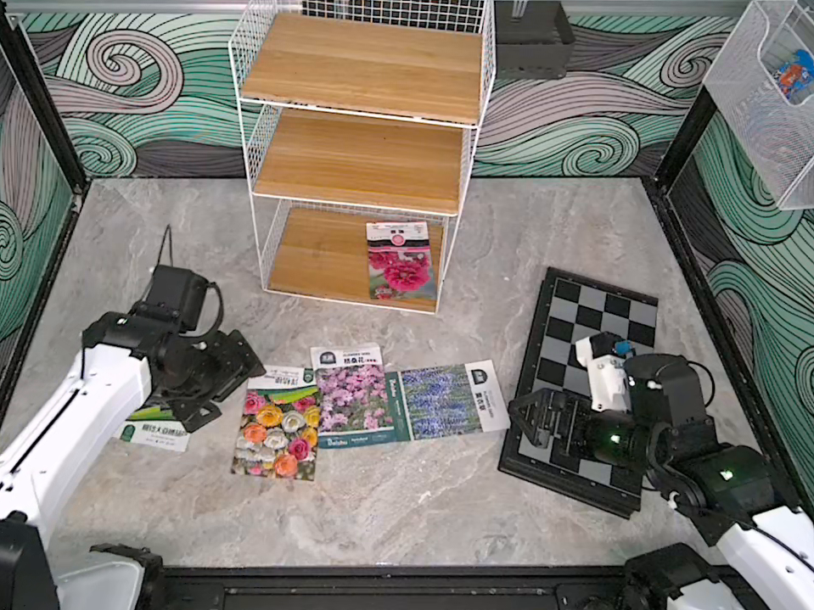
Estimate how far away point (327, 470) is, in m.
0.873
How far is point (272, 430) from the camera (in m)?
0.905
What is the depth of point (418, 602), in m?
0.775
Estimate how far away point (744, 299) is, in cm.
104.2
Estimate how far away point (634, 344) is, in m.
0.956
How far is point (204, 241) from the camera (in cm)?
113.4
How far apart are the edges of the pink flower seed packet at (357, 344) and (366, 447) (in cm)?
15.9
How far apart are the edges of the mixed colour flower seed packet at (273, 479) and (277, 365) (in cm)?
16.7
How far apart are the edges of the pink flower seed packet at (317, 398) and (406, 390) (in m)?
0.135
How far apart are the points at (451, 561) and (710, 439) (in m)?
0.371
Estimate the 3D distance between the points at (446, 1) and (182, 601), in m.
0.839
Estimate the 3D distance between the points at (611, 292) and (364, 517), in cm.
53.7
